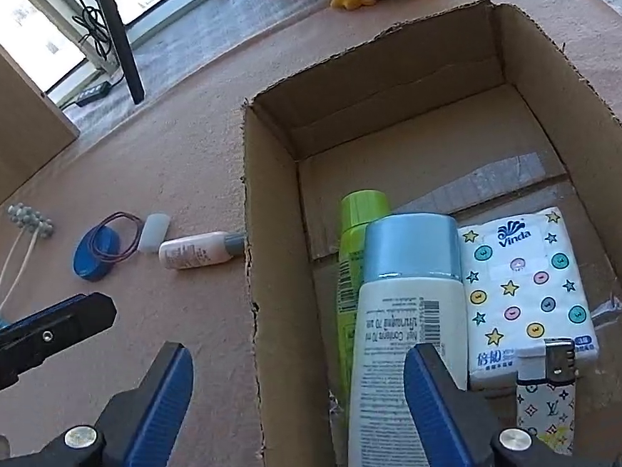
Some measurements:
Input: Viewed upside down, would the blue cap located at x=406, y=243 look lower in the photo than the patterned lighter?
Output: yes
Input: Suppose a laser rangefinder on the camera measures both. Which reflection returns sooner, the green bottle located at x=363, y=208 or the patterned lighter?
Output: the patterned lighter
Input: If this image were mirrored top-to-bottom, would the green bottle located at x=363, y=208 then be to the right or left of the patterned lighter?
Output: left
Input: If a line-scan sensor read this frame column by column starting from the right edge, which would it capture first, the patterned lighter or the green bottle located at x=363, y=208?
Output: the patterned lighter
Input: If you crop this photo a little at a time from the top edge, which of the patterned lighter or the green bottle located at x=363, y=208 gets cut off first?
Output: the green bottle
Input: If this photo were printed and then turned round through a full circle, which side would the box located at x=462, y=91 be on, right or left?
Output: right
